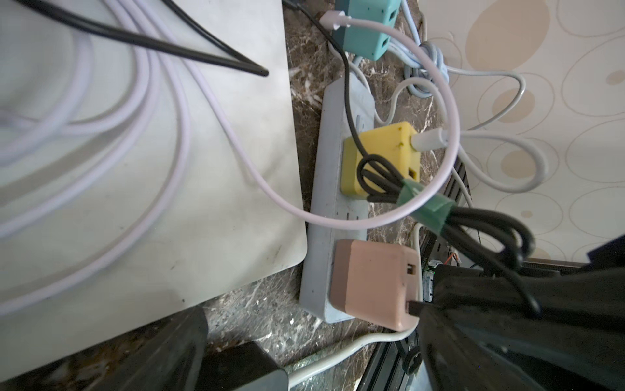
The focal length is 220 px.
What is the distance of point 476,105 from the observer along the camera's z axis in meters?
0.44

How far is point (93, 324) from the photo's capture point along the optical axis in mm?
81

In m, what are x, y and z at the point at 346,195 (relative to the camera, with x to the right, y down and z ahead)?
(0.027, 0.001, 0.161)

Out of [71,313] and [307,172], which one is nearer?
[71,313]

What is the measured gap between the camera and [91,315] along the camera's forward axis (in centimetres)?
8.1

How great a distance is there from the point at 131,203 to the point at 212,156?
0.129 feet

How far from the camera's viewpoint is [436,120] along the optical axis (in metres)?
0.39

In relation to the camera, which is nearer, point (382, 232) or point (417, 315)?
point (417, 315)

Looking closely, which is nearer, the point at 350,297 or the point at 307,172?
the point at 350,297

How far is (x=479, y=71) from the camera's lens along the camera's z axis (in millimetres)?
352

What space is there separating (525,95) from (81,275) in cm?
59.5

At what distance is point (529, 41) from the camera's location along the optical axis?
359 mm

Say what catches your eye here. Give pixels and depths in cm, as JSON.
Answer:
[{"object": "yellow charger", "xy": [390, 142], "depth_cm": 13.4}, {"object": "grey-blue power strip", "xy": [334, 203], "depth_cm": 15.6}, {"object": "pink charger", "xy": [372, 284], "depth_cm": 12.5}]

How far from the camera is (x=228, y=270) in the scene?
0.12 meters

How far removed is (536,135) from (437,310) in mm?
511

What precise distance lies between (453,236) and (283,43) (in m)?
0.15

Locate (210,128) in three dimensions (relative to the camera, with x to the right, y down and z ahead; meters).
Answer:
(-0.051, -0.032, 0.113)

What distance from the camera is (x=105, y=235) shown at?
84 millimetres
